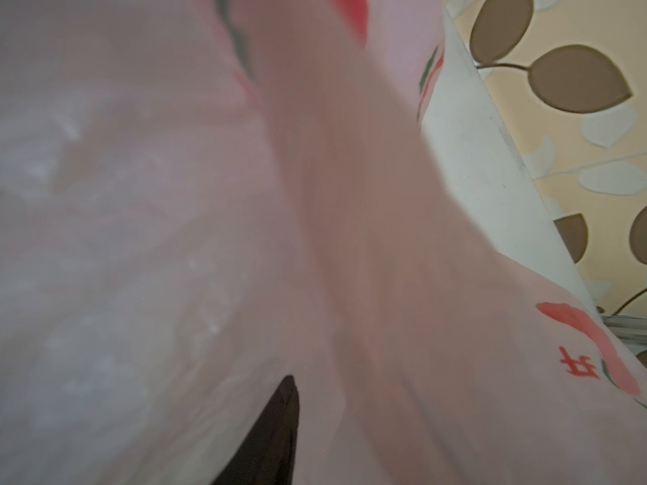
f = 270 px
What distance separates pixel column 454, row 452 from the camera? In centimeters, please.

13.1 cm

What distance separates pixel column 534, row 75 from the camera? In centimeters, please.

34.1 cm

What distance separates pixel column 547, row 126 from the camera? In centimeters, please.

36.3 cm

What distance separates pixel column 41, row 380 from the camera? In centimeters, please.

13.6 cm

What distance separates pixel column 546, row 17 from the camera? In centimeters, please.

30.1 cm

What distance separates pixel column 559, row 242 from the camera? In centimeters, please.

41.2 cm

